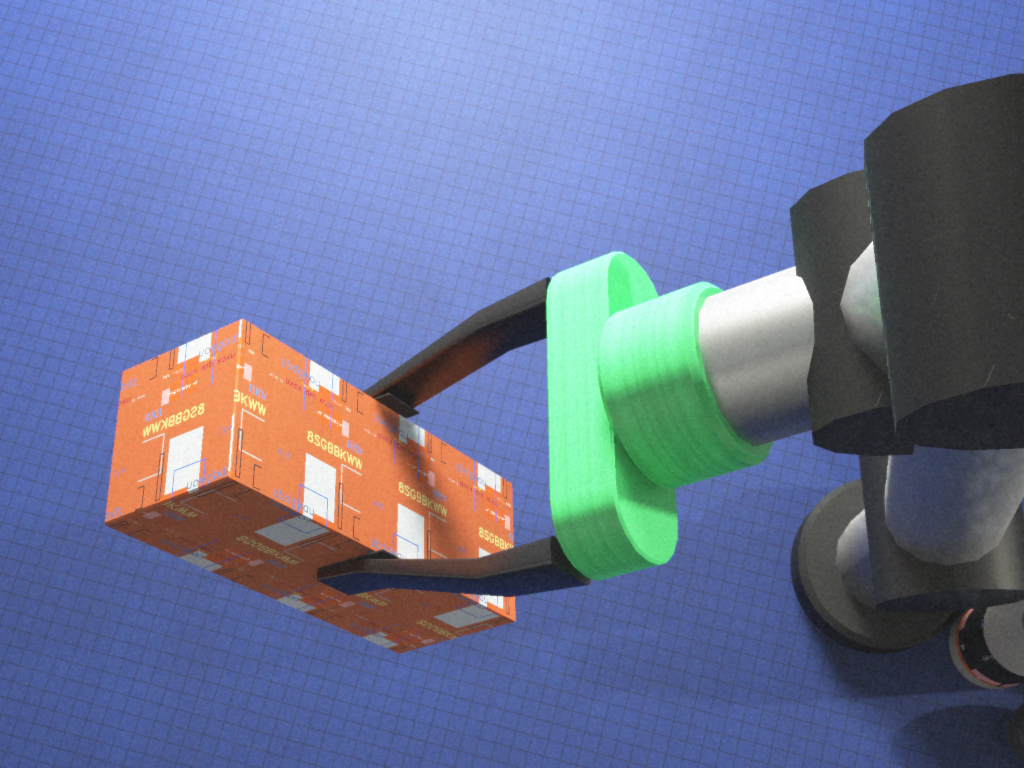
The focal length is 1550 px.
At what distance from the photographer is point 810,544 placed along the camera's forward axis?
921mm

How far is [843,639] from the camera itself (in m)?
0.92

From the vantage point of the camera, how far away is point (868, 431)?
54.7cm

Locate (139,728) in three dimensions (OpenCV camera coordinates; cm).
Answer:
(-22.2, 20.5, 92.3)

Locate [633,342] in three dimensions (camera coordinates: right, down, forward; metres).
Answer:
(0.046, -0.016, 0.582)

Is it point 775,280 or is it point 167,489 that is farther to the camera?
point 167,489

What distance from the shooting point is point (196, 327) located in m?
0.99

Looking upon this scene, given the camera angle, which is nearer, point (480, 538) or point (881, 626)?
point (480, 538)

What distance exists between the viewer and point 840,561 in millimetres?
906

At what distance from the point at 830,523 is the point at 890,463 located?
256mm

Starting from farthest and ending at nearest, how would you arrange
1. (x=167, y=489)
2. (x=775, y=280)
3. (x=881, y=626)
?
(x=881, y=626)
(x=167, y=489)
(x=775, y=280)

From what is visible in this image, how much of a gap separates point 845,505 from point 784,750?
0.492 ft

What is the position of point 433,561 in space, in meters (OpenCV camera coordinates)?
(-0.032, 0.072, 0.629)

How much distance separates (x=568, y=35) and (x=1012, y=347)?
0.70 m

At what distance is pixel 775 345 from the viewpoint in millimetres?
555

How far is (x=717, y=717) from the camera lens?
0.93m

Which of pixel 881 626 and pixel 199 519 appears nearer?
pixel 199 519

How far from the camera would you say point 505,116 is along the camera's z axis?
3.402 ft

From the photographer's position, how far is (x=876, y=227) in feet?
1.46

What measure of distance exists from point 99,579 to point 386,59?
0.39 meters

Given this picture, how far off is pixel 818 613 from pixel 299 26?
51.9cm

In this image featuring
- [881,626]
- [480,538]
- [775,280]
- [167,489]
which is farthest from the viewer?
[881,626]

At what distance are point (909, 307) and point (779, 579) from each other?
54.6cm
